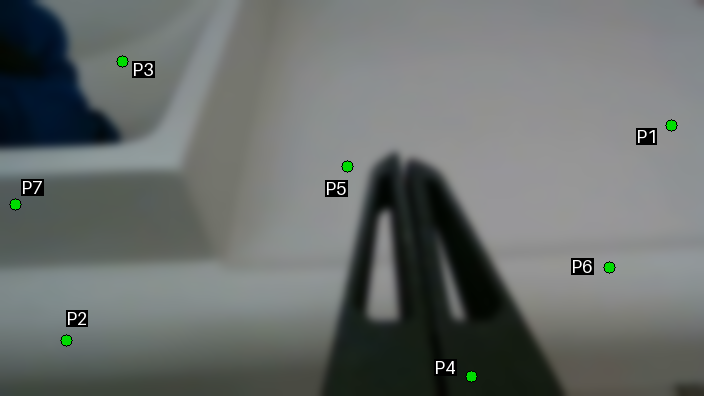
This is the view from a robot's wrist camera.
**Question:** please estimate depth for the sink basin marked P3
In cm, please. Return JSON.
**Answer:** {"result_cm": 43.9}

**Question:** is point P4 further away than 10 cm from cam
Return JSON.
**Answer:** {"result": false}

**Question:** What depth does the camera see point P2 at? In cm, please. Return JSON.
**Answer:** {"result_cm": 18.5}

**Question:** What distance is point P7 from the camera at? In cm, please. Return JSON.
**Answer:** {"result_cm": 17.9}

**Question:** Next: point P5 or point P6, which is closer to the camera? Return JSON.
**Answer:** {"result": "point P6"}

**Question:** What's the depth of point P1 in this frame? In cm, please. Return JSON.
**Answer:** {"result_cm": 27.1}

